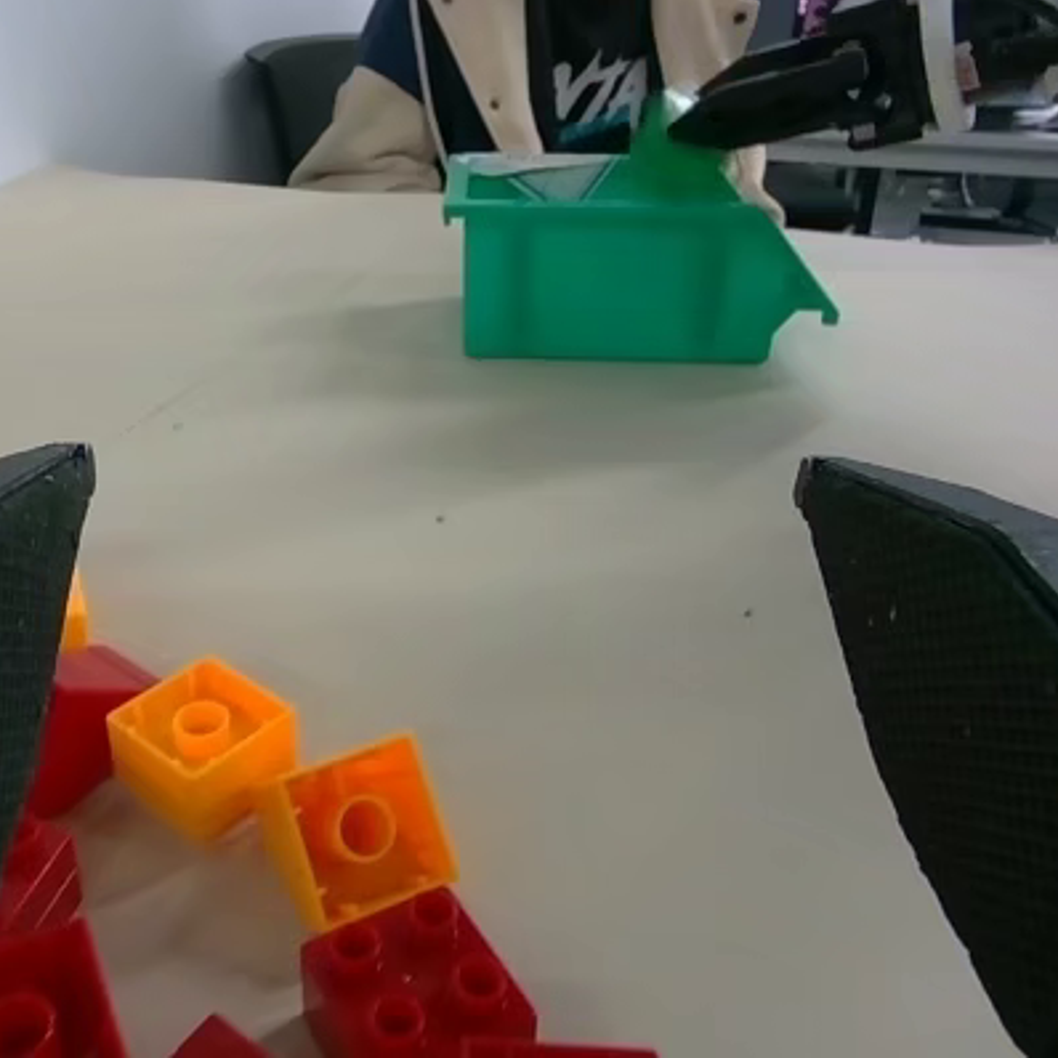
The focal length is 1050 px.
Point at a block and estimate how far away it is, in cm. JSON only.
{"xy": [206, 737], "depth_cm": 22.6}
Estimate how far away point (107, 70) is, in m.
0.88
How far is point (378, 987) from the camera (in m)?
0.17
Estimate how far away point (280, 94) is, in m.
1.04
